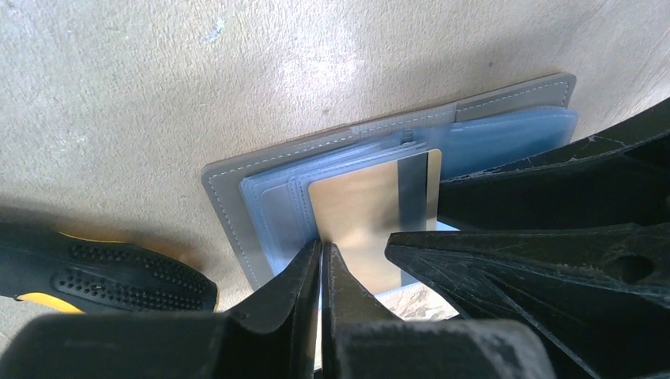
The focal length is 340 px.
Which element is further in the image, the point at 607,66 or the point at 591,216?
the point at 607,66

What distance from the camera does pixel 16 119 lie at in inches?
3.68

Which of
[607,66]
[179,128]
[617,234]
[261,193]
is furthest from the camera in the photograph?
[607,66]

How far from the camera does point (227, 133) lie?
4.57 inches

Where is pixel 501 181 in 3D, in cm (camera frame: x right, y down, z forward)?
(6.3, -0.4, 13.3)

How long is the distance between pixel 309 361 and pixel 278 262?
65 millimetres

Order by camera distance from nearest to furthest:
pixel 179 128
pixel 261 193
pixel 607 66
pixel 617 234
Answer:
pixel 617 234, pixel 179 128, pixel 261 193, pixel 607 66

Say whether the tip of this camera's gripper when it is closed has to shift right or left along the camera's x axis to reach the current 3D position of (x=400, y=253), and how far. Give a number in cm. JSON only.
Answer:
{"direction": "right", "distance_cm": 3.2}

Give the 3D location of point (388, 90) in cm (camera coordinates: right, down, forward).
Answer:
(1.8, -3.8, 12.5)

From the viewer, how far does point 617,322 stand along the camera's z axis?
0.092 meters

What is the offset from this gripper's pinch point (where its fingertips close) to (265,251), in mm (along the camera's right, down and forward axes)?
(-25, 2, 2)

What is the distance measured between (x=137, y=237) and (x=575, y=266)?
14.6 cm

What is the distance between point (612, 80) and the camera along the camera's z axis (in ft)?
0.525

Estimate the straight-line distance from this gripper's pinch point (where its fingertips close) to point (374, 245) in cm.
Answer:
2.8

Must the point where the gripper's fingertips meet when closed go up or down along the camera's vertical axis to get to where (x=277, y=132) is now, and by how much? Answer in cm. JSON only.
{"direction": "up", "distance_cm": 4.6}

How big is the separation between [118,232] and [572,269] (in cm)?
14.9

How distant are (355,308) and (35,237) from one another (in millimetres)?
102

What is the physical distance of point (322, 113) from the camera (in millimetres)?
122

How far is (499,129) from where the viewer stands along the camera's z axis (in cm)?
14.7

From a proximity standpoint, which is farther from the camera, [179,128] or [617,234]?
[179,128]

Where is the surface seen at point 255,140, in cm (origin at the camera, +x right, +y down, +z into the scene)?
(-3.0, -1.8, 12.1)

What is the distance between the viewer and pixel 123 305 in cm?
11.2

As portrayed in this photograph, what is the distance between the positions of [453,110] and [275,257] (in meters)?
0.099

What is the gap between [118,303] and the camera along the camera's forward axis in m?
0.111

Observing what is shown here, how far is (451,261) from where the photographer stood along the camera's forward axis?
0.122 meters

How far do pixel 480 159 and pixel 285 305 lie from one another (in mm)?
114

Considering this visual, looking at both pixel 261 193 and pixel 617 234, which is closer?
pixel 617 234
